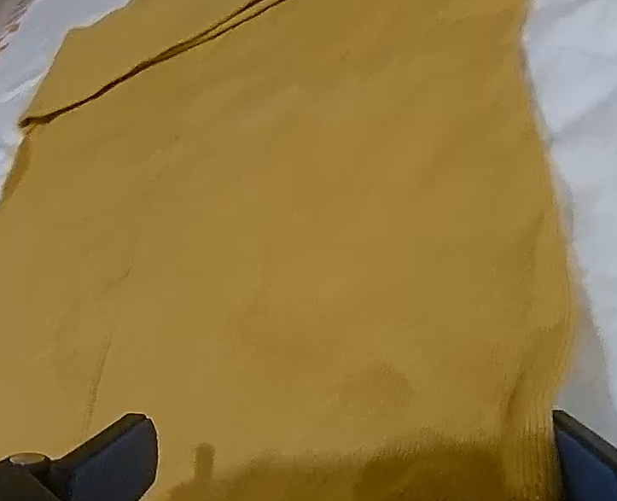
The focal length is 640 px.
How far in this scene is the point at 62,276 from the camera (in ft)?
1.02

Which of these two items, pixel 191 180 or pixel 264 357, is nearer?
pixel 264 357

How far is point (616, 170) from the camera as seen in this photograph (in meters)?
0.17

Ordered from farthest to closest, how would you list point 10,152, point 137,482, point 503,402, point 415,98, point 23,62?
point 23,62 > point 10,152 > point 415,98 > point 503,402 > point 137,482

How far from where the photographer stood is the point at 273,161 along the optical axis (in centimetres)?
26.5

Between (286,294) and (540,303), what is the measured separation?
0.295 ft

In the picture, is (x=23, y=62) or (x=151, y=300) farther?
(x=23, y=62)

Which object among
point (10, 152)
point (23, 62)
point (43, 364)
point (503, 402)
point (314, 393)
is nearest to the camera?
point (503, 402)

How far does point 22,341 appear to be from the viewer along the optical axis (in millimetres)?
299

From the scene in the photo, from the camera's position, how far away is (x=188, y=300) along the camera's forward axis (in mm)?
245

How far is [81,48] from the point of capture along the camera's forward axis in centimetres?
51.8

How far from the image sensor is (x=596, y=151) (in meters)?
0.18

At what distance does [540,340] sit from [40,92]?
48.3 centimetres

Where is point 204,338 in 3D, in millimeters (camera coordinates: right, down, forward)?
(-38, 32, 228)

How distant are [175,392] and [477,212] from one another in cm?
12.1

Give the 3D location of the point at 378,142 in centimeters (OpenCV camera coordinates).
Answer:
(2.6, -4.0, 23.6)

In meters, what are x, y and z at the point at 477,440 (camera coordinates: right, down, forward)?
(0.040, 0.045, 0.144)

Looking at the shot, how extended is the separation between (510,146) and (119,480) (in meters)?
0.16

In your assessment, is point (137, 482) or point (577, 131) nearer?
point (137, 482)

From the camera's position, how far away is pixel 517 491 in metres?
0.13

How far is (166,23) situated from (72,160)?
0.13 m

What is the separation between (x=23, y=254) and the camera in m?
0.35

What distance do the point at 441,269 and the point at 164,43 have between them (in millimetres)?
310
